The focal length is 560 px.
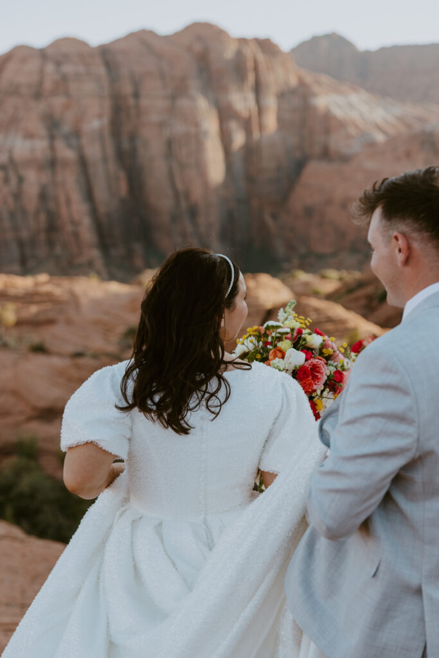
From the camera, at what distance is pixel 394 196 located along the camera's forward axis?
1387 millimetres

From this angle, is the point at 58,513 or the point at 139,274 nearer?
the point at 58,513

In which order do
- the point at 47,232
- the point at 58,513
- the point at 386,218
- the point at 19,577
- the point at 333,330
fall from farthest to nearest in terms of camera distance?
1. the point at 47,232
2. the point at 333,330
3. the point at 58,513
4. the point at 19,577
5. the point at 386,218

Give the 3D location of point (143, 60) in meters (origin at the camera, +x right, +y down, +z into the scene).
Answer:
(-4.27, -15.00, 31.44)

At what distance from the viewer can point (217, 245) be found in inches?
1245

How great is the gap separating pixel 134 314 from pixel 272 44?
27.8 metres

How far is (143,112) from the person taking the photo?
101ft

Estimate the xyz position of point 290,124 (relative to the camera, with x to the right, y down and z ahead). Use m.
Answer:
(4.26, -12.29, 33.94)

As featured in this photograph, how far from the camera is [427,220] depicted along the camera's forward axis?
1322 mm

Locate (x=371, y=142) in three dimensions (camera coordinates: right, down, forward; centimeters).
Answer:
(857, -1047, 3170)

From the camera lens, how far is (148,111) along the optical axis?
100 ft

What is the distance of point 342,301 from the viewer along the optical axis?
47.8ft

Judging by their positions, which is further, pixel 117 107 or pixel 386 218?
pixel 117 107

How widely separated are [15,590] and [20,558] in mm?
470

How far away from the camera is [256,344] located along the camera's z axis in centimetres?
256

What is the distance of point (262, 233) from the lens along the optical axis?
33.7 metres

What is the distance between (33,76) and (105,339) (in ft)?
74.4

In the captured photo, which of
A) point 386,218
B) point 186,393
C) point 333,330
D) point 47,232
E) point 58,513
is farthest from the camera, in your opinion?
point 47,232

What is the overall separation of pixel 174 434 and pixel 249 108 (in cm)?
3358

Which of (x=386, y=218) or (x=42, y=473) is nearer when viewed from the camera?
(x=386, y=218)

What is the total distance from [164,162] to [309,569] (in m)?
31.1

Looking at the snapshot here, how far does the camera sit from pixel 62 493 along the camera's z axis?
27.9 ft

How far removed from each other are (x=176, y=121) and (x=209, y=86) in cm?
327
